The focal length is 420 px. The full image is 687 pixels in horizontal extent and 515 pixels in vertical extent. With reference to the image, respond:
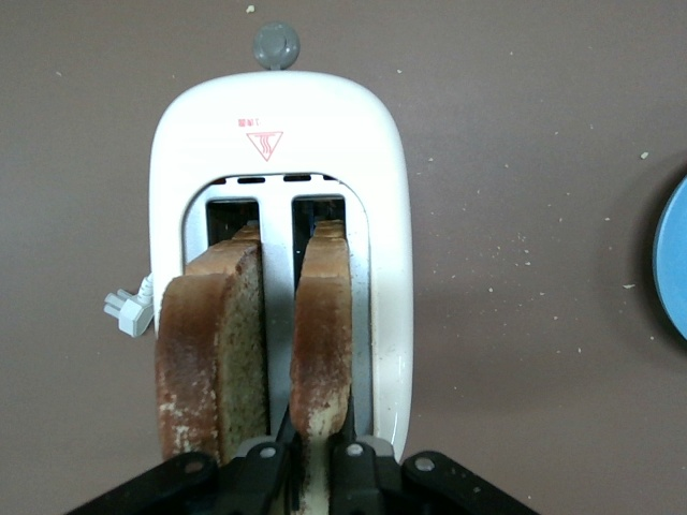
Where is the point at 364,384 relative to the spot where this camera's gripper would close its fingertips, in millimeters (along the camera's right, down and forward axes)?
(19, -2, 39)

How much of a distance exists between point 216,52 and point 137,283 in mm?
210

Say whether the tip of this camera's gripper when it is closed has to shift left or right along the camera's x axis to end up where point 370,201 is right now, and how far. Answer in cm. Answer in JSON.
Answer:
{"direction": "right", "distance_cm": 2.1}

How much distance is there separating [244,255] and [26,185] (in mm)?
306

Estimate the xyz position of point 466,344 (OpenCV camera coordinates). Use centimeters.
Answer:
(10.4, 7.2, 36.3)

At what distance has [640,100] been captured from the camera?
0.341 meters

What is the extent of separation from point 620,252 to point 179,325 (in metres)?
0.363

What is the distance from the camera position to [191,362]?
0.417 ft

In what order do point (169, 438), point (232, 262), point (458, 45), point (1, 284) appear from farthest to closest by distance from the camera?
point (1, 284) > point (458, 45) > point (232, 262) > point (169, 438)

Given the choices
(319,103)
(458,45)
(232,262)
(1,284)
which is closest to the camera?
(232,262)

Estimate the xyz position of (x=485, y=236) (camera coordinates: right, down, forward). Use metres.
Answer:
(0.118, -0.022, 0.354)

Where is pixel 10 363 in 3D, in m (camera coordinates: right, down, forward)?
(-0.305, 0.091, 0.374)

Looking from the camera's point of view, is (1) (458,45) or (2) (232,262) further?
(1) (458,45)

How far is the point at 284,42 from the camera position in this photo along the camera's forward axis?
0.204 m

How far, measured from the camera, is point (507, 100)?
1.127 feet

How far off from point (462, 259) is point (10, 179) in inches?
15.64

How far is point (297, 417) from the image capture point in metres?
0.126

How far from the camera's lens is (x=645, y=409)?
0.364 meters

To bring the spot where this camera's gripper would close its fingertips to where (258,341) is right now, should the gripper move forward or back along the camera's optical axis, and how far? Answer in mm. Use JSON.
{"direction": "forward", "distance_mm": 30}

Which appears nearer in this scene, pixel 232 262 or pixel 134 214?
pixel 232 262

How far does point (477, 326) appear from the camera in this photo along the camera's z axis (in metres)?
0.361

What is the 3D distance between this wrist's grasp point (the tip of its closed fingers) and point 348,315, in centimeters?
5.6

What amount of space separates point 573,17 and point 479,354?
0.952 ft

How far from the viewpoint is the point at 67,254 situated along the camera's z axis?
1.192ft

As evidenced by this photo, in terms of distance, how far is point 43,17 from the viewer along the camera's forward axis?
1.136 feet

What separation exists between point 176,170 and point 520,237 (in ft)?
0.914
